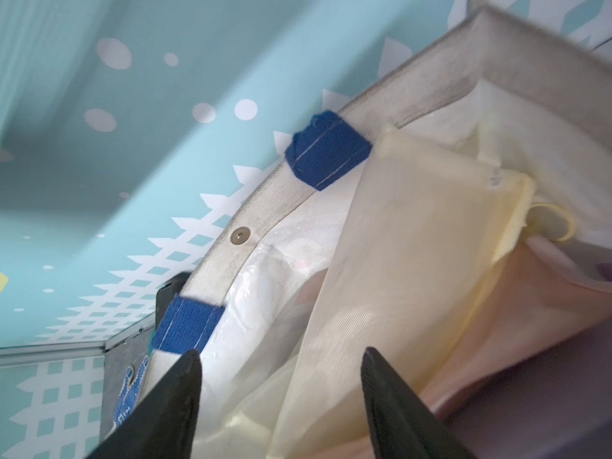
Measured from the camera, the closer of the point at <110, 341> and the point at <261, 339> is the point at <261, 339>.
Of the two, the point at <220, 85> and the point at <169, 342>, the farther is the point at <220, 85>.
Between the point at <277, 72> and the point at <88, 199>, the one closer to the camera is the point at <277, 72>.
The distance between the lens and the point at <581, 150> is 107 millimetres.
